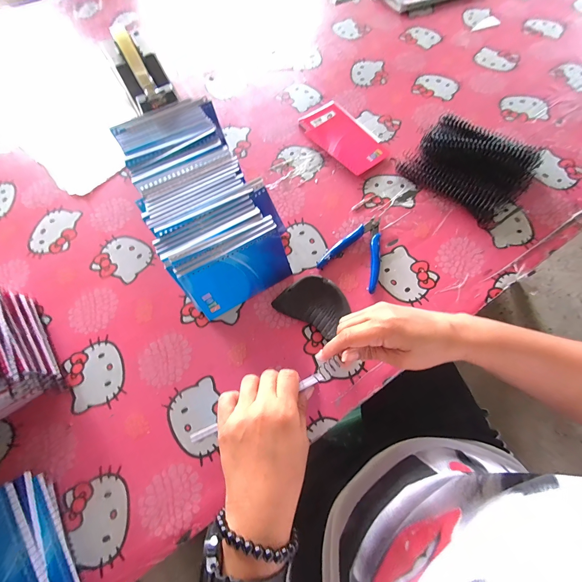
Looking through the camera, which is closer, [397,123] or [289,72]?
[397,123]

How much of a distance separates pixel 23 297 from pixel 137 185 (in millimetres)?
216

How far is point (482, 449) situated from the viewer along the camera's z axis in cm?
38.0

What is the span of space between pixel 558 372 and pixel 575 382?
2.3 centimetres

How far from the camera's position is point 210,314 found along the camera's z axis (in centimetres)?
36.7

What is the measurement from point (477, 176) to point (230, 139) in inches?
16.15

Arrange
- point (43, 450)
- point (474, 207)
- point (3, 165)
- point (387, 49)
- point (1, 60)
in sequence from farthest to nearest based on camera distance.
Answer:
point (1, 60) → point (387, 49) → point (3, 165) → point (474, 207) → point (43, 450)

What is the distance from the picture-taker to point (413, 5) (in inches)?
24.57

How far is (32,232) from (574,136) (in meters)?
0.90

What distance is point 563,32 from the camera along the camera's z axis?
59.0 cm

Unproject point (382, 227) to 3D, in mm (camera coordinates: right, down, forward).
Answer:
(137, -96, 415)

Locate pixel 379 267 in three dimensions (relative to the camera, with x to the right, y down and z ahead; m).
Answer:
(0.123, -0.033, 0.386)

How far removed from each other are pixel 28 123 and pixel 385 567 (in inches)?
34.51

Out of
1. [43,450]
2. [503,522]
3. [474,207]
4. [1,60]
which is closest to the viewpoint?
[503,522]

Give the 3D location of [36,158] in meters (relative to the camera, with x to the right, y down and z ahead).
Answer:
(-0.456, -0.238, 0.496)

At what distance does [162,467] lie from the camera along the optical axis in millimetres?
310

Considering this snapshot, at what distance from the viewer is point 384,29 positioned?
1.972ft

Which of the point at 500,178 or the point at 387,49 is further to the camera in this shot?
the point at 387,49

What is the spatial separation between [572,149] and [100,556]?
847 mm

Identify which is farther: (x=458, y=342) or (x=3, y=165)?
(x=3, y=165)

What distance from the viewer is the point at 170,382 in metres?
0.34

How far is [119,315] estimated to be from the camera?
381mm

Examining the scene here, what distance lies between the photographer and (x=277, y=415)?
226 millimetres
